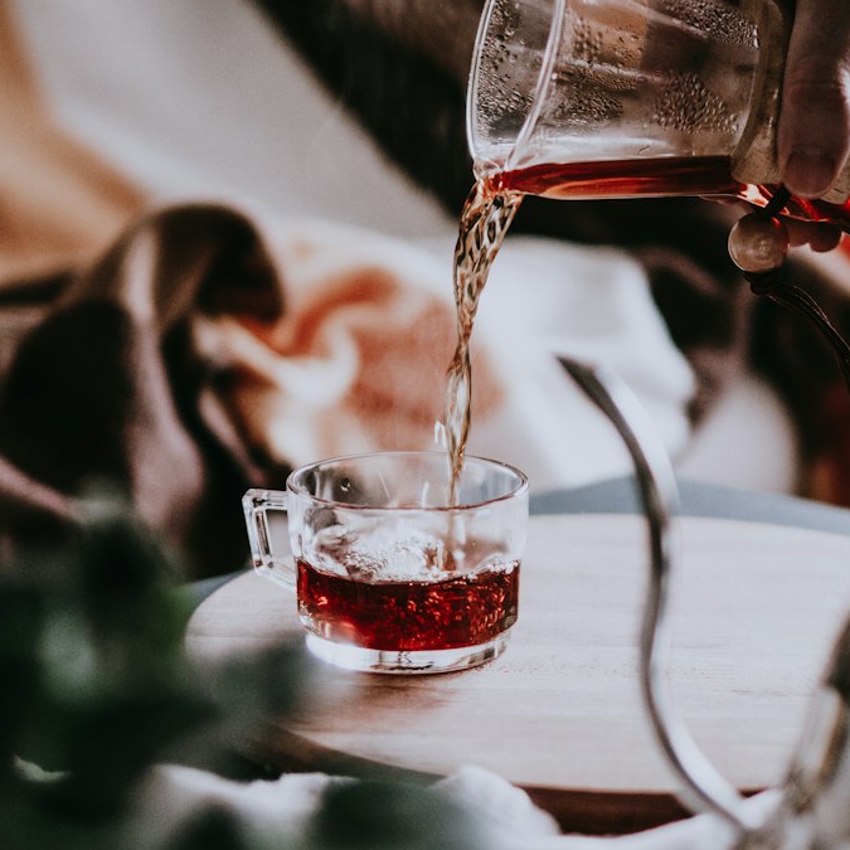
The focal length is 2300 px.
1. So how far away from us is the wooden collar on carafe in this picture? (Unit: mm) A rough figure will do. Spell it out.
seven hundred thirty-five millimetres
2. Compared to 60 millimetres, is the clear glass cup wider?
yes
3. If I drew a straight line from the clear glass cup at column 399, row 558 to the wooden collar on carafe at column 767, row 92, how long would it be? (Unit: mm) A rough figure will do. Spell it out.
two hundred two millimetres
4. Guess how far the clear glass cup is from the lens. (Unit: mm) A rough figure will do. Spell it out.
eight hundred five millimetres
